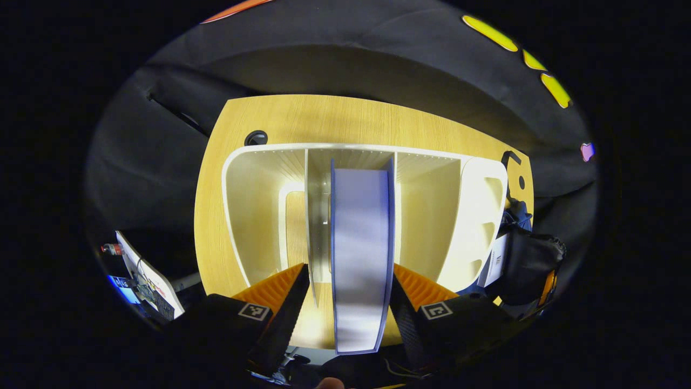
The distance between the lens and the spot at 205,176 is 273 millimeters.
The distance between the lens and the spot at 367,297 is 97 millimeters.
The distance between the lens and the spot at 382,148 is 133 millimeters.
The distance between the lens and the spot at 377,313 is 95 millimeters.
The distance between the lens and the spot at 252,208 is 182 millimeters.
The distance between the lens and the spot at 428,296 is 80 millimeters.
